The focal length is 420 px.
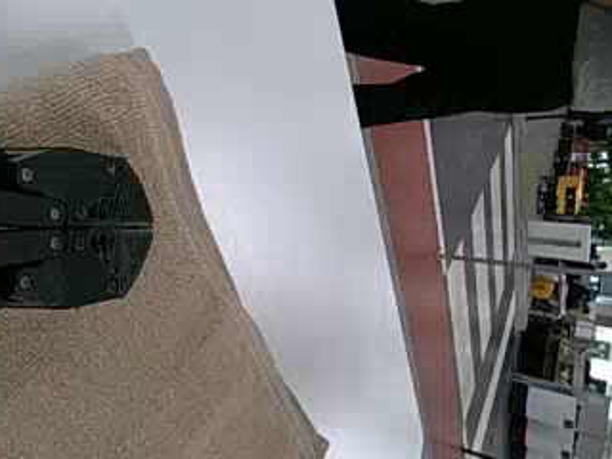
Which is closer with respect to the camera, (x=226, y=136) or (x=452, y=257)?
(x=226, y=136)

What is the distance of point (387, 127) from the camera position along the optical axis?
8.198ft

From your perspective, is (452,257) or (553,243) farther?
(553,243)

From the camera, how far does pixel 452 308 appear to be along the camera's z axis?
4.009 metres

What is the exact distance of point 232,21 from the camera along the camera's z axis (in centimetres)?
28.5

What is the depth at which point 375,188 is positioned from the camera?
2.432 metres

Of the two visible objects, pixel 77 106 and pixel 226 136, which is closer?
pixel 77 106

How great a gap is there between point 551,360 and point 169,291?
914.9 centimetres

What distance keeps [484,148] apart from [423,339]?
7.767ft

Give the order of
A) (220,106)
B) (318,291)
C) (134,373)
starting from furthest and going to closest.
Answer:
(318,291)
(220,106)
(134,373)

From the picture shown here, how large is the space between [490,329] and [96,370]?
6.127 meters

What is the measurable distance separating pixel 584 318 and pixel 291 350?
30.735 feet

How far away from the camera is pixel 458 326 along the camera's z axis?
14.076ft

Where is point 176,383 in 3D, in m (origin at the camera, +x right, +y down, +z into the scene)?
(-0.079, 0.094, 0.250)

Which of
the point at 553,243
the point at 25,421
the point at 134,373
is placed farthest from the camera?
the point at 553,243

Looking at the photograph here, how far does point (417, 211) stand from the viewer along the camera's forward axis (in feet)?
10.017

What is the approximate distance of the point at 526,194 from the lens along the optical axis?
7092 millimetres

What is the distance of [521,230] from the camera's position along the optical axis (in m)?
6.818

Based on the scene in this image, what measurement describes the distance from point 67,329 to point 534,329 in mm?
9233

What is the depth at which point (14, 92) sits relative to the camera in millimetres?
174

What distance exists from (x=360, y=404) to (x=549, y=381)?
852.5 centimetres

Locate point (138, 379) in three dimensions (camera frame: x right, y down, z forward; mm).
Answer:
(-94, 84, 228)

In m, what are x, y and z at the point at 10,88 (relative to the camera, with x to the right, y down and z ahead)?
(-0.129, -0.062, 0.175)
